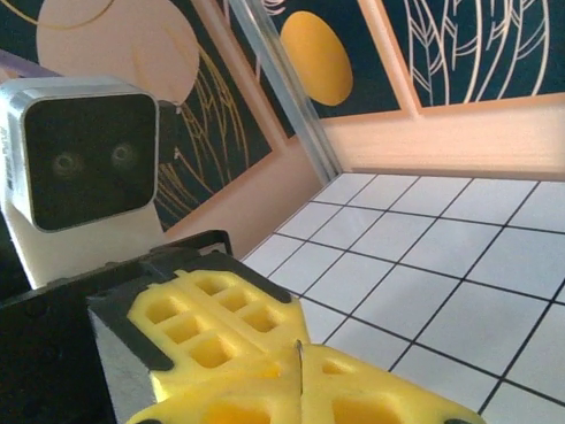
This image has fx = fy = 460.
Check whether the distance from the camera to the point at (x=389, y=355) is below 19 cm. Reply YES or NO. NO.
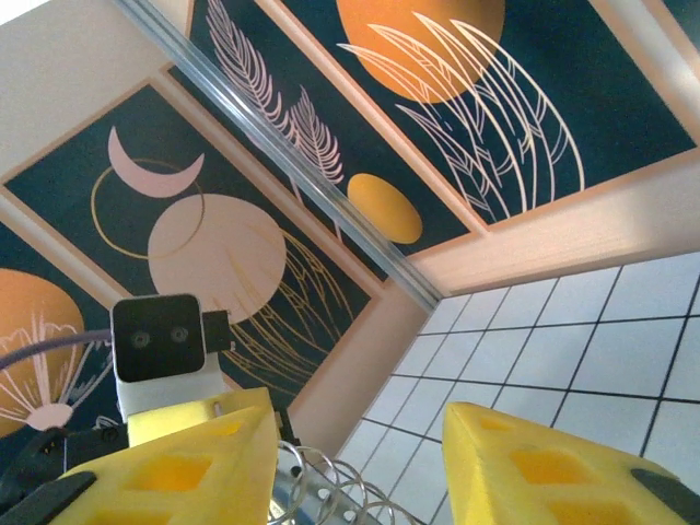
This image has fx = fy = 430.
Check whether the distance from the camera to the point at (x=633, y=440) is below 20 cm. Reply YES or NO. NO.
